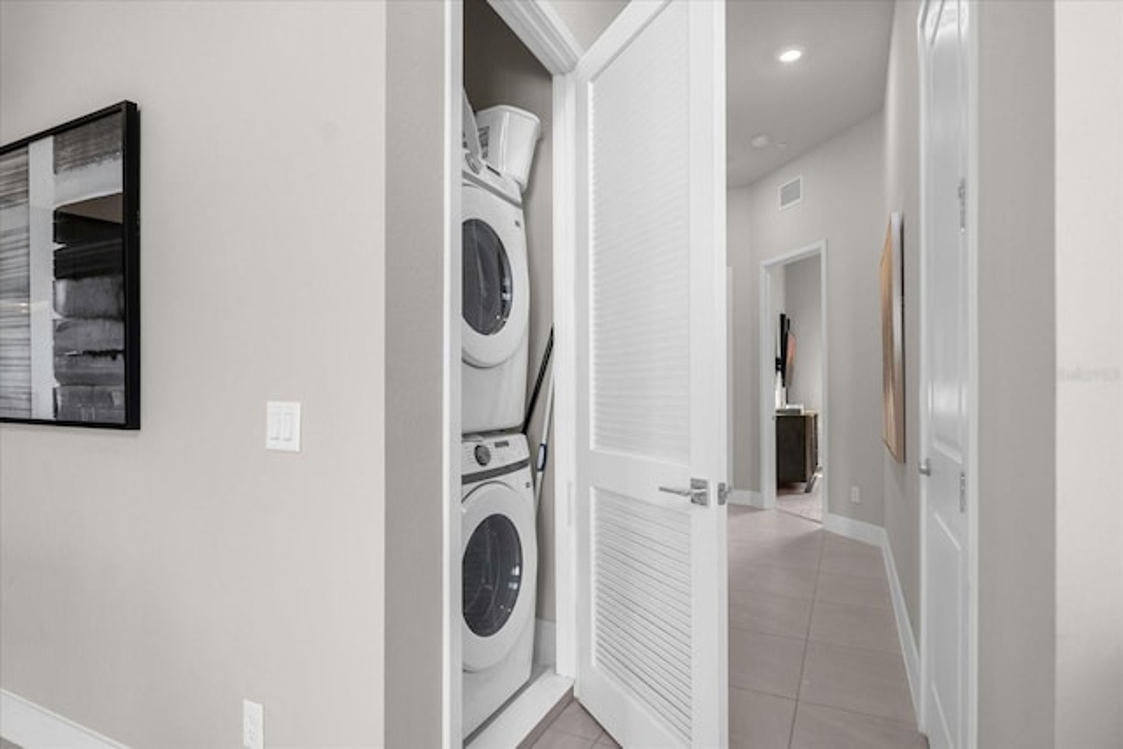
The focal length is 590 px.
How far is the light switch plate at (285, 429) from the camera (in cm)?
136.9
